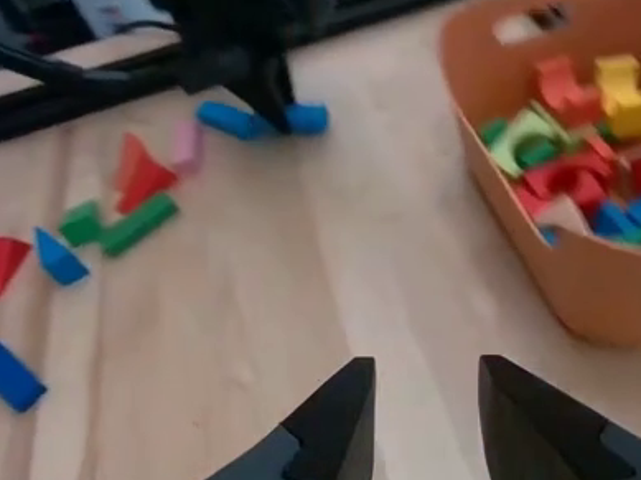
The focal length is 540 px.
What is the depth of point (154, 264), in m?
0.465
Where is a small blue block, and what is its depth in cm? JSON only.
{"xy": [0, 367], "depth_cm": 40.6}
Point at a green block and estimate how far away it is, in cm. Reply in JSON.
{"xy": [154, 213], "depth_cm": 48.4}
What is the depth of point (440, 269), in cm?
41.0
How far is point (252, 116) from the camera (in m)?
0.550
